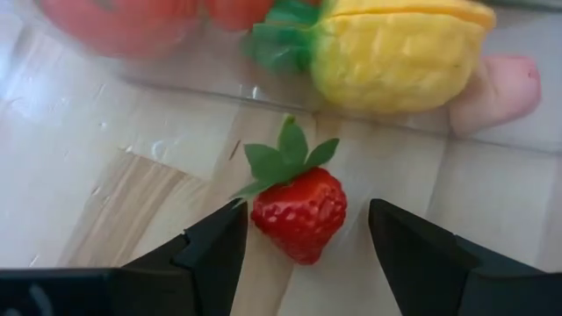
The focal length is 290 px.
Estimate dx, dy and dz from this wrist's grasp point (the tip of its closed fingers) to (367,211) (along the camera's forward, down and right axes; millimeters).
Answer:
(6, 1, 24)

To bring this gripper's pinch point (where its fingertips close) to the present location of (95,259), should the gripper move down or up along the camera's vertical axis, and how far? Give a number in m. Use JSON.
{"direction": "down", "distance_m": 0.020}

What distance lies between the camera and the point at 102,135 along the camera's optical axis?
0.119m

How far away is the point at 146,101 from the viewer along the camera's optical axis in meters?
0.121

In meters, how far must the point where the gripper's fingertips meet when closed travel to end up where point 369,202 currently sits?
0.026

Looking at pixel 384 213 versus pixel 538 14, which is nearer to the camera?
pixel 384 213

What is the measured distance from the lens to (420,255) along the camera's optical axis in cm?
7.4

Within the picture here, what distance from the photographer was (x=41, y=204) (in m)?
0.114

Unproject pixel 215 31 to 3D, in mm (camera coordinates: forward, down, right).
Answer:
(126, -58, -30)

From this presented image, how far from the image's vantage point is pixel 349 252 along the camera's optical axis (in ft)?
0.373

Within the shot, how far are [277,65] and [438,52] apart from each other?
5.1 centimetres

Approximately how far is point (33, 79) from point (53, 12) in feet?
0.176

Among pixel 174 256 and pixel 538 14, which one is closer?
pixel 174 256

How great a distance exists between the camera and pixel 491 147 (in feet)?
0.396

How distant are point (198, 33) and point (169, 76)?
0.078 ft

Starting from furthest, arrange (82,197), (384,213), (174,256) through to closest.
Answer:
(82,197)
(384,213)
(174,256)

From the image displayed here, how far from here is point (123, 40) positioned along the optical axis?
9.4 cm

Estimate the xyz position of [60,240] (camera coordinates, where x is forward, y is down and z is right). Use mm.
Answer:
(112, 32, -89)

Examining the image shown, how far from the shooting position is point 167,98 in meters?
0.121

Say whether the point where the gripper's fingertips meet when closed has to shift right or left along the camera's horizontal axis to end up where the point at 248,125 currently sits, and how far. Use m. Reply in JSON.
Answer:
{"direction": "left", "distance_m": 0.025}

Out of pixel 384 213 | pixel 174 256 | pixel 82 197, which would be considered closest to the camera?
pixel 174 256

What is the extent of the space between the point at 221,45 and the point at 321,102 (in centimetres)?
5.1

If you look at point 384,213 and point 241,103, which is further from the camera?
point 241,103

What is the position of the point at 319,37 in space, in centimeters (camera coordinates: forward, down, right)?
(8.9, -3.9, 1.1)

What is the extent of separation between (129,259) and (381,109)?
112 mm

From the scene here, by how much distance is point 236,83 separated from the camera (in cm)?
12.3

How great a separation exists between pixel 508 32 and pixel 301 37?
0.105m
